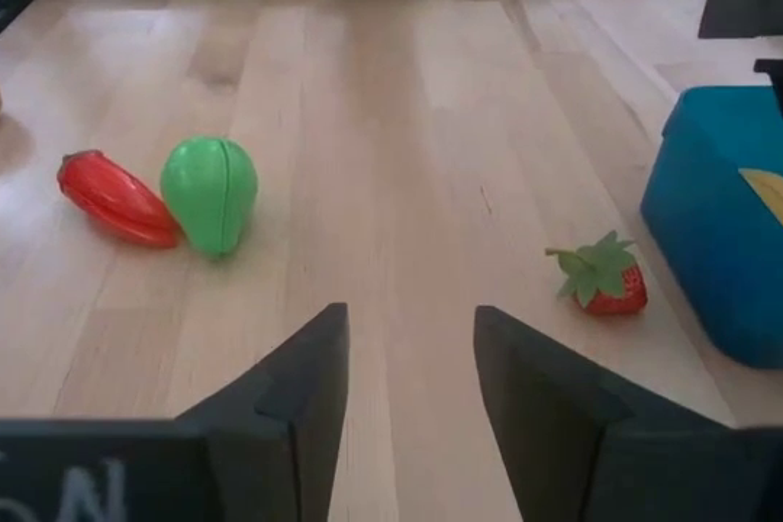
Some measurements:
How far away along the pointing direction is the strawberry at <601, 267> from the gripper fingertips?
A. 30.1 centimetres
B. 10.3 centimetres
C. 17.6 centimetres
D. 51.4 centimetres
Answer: B.
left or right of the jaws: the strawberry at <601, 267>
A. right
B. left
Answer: A.
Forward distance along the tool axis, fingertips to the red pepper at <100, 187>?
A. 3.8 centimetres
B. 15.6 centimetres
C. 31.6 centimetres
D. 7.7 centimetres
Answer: B.
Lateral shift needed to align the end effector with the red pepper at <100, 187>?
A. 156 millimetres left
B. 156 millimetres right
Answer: A.
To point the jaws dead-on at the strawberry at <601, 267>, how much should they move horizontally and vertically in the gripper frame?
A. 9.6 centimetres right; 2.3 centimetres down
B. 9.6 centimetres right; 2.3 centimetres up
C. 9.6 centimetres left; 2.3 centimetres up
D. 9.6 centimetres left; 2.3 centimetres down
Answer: A.
